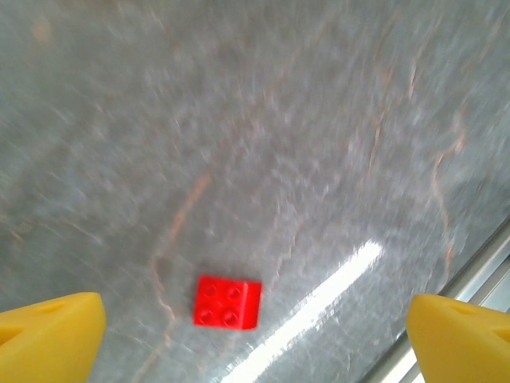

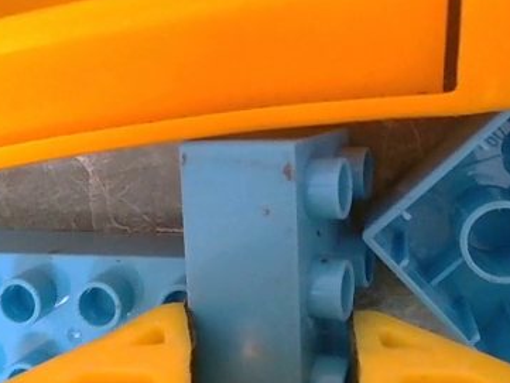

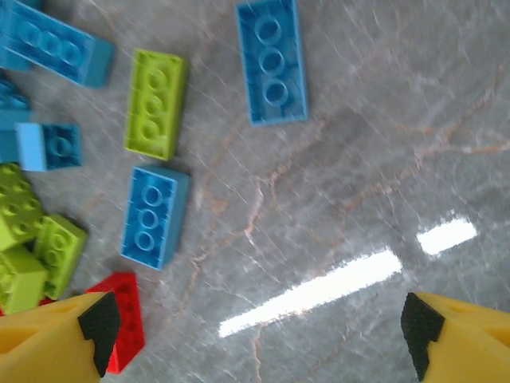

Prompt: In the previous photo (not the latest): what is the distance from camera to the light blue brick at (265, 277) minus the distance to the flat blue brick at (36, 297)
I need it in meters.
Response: -0.027 metres

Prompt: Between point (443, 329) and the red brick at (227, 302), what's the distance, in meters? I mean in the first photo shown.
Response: 0.152 metres

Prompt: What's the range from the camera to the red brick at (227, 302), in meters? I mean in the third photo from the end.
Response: 0.210 metres

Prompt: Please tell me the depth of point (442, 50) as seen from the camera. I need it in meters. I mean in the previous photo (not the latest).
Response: 0.065 metres

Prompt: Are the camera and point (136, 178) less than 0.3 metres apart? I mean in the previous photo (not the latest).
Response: yes

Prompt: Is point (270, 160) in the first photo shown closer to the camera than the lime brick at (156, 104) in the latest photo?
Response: no

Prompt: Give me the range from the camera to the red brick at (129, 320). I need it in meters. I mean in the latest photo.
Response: 0.233 metres

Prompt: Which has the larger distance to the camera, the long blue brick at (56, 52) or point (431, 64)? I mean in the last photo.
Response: the long blue brick at (56, 52)

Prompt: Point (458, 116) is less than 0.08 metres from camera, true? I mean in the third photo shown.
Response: no

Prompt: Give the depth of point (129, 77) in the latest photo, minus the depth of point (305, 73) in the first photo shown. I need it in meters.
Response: -0.056 metres

